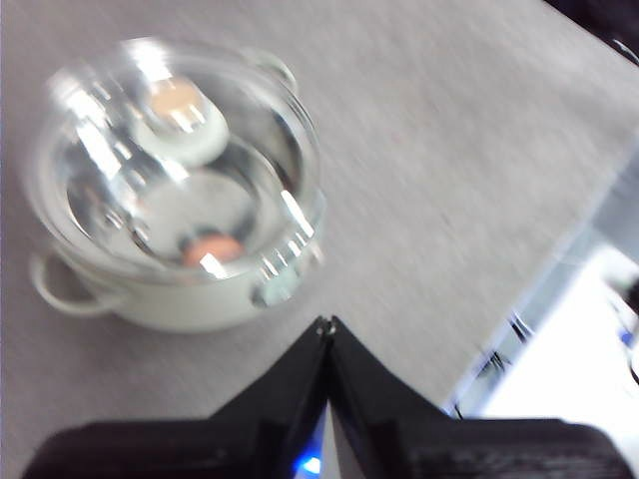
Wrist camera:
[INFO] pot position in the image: (x=180, y=300)
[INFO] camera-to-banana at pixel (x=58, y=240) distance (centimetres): No banana in this image.
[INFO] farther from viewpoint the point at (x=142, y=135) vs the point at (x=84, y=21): point at (x=84, y=21)
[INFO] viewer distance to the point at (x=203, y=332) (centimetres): 46.5
